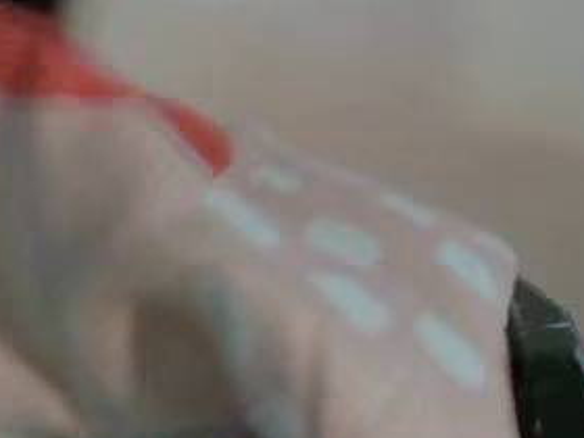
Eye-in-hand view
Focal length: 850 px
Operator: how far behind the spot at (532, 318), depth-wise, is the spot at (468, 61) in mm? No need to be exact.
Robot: 318 mm
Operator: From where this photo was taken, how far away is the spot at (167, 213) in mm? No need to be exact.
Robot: 78 mm
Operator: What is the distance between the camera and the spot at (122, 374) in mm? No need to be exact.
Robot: 90 mm
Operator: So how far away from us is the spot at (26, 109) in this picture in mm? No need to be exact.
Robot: 88 mm
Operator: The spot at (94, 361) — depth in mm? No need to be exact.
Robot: 90 mm
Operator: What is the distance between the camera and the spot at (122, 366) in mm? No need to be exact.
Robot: 89 mm
